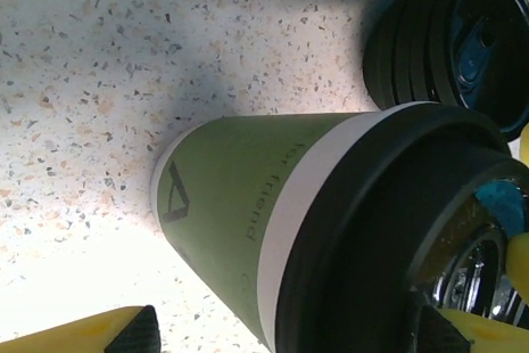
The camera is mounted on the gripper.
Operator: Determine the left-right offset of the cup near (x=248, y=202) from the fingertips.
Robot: Left: 1.0 centimeters.
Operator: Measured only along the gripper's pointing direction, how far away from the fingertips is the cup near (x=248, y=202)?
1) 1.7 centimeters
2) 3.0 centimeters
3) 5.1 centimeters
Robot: 2) 3.0 centimeters
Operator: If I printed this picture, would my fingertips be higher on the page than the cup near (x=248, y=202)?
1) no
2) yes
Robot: 1) no
